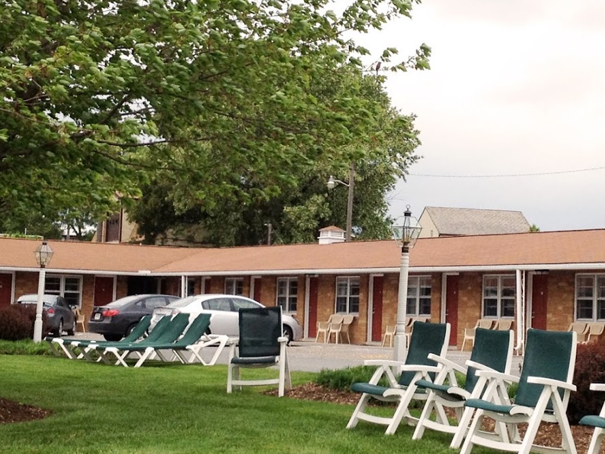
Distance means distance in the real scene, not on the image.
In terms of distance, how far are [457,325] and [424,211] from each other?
1829 inches

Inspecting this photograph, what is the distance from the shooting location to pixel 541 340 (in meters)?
9.14

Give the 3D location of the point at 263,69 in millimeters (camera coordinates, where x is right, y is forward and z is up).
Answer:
(-405, 10658, 1639)

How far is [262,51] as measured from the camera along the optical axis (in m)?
10.4

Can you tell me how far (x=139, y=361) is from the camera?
20.0m

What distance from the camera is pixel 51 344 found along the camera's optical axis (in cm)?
2442

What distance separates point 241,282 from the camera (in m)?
39.6

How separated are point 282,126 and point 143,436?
3.87 m

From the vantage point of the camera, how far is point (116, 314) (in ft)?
93.6

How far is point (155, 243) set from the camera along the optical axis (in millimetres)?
60259

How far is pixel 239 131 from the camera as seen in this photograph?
11.5 meters

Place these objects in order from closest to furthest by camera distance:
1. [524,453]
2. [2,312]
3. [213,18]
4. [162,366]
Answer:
[524,453] < [213,18] < [162,366] < [2,312]

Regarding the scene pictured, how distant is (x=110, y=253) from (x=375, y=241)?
40.2ft

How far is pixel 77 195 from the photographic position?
1320 centimetres

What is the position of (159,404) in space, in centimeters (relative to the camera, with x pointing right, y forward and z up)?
(-178, 1296, -219)

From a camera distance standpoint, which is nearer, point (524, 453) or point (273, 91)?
point (524, 453)

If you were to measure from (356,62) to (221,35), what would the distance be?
8.16 ft

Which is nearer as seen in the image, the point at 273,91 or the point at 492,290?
the point at 273,91

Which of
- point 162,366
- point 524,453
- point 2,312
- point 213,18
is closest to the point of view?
point 524,453

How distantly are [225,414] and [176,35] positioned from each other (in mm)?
4425

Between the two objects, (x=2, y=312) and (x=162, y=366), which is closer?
(x=162, y=366)

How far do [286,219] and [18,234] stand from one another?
2343cm

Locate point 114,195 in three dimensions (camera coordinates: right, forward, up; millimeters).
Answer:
(-2682, 14842, 453)
